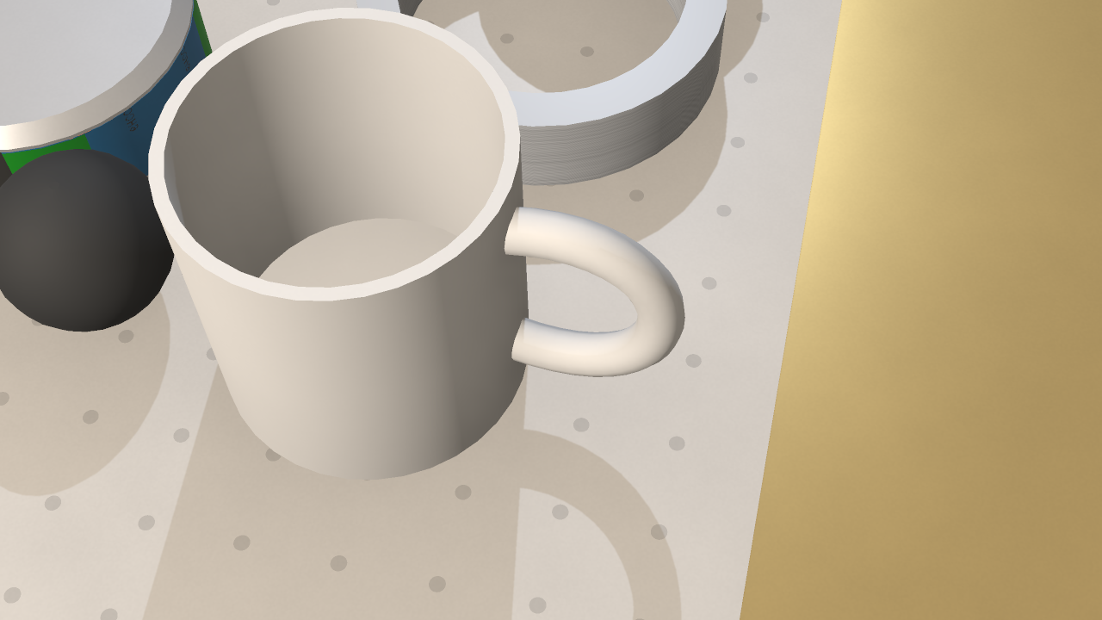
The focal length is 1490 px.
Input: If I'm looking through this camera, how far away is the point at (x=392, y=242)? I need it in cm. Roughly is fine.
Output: Somewhere near 37 cm.
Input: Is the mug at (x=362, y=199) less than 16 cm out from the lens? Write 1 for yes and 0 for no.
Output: 0
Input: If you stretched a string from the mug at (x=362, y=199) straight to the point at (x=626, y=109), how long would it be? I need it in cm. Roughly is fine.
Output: About 7 cm apart.
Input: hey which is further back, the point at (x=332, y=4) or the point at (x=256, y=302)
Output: The point at (x=332, y=4) is the more distant one.
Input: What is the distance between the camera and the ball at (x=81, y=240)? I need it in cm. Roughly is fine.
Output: Approximately 33 cm.
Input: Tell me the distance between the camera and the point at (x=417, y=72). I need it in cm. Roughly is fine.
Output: It's 32 cm away.
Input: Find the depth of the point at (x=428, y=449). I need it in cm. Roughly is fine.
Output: About 33 cm.
